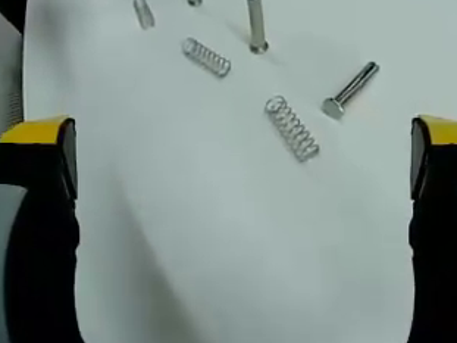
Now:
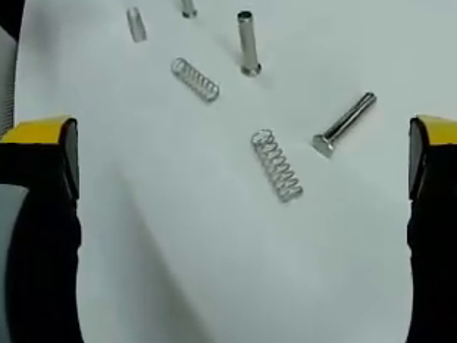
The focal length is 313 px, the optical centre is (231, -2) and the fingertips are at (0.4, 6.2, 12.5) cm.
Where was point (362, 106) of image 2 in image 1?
[366, 75]
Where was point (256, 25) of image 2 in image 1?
[263, 4]
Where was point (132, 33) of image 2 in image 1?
[140, 20]
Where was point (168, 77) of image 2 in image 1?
[178, 57]
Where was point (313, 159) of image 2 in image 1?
[324, 123]
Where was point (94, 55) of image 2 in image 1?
[102, 44]
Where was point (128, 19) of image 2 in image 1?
[135, 8]
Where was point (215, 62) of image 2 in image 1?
[224, 41]
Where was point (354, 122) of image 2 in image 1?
[360, 88]
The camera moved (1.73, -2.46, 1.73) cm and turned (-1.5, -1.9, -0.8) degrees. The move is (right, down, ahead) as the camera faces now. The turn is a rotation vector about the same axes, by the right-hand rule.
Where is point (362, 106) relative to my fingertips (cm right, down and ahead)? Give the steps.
In image 1: (366, 75)
Lens distortion: too large to triangulate
Depth ≈ 21.2 cm
Right of the camera ≈ 9.9 cm
Down from the camera ≈ 8.2 cm
Offset = (right, down, depth) - fingertips = (9.9, 8.2, 21.2) - (0.4, 6.2, 12.5) = (9.5, 2.0, 8.7) cm
Between the fingers? no
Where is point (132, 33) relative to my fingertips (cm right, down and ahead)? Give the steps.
In image 1: (140, 20)
Lens distortion: small
With the camera's turn undone = (140, 20) rotated by (1.5, 1.9, 0.8) degrees = (151, 10)
Parallax in y = 10 - 33 = -23 px
Pixels from centre = 10 - (-2) = 12 px
Depth = (focal length * move down - pixels from centre * move ahead) / parallax = (313 * (-2.46) - 12 * 1.73) / (-23) = (-769.98 - 20.76) / (-23) = -790.74 / (-23) = 34.4 cm
Right of the camera ≈ -11.3 cm
Down from the camera ≈ 4.0 cm
Offset = (right, down, depth) - fingertips = (-11.3, 4.0, 34.4) - (0.4, 6.2, 12.5) = (-11.7, -2.2, 21.9) cm
Between the fingers? no
